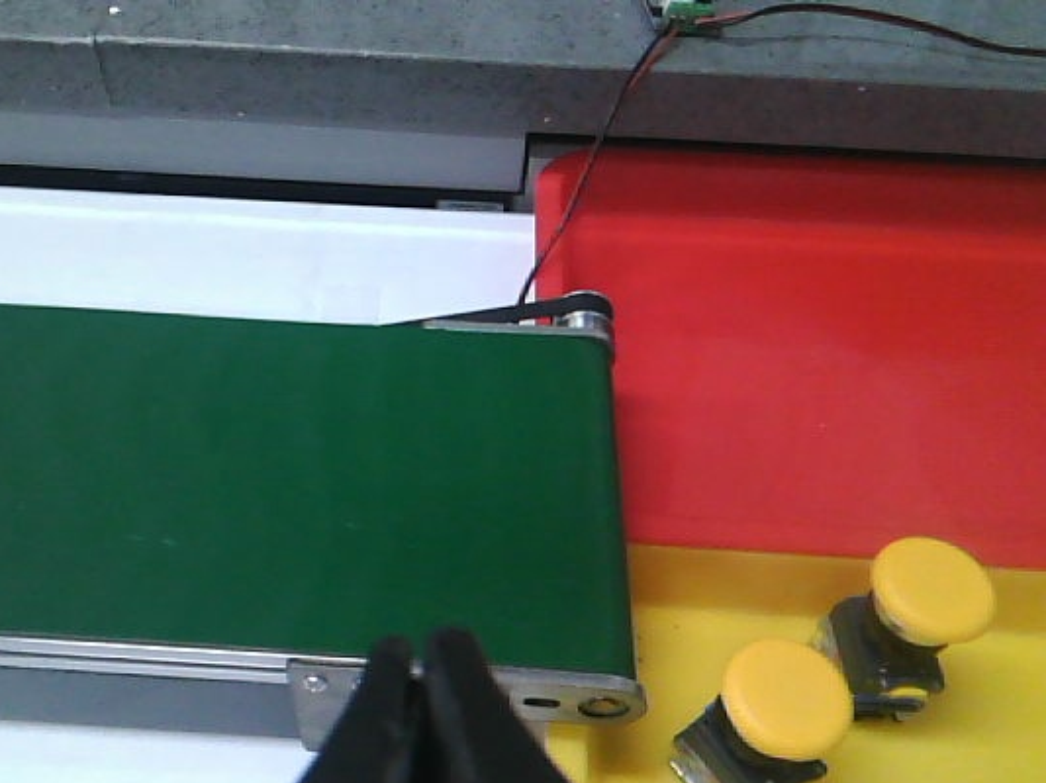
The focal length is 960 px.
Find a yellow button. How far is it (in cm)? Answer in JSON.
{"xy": [786, 695], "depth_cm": 29.2}
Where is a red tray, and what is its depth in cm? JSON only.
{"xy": [831, 327], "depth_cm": 49.7}
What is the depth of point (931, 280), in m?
0.519
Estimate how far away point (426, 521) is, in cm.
34.2
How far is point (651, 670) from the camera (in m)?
0.379
